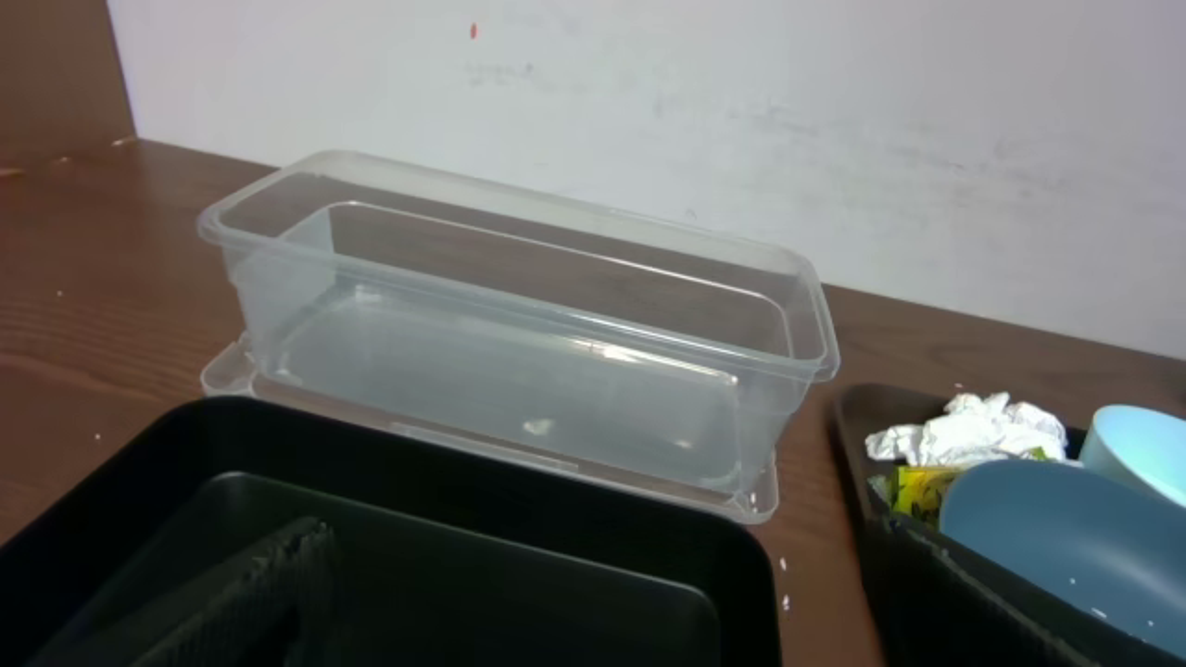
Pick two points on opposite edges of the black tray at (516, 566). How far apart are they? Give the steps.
True span ≈ 26.7 cm
Edge pixels: (25, 531), (744, 531)
Span in the image = 744 - 25 = 719 px
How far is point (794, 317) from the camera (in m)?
0.34
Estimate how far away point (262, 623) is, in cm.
7.7
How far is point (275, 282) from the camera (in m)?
0.31
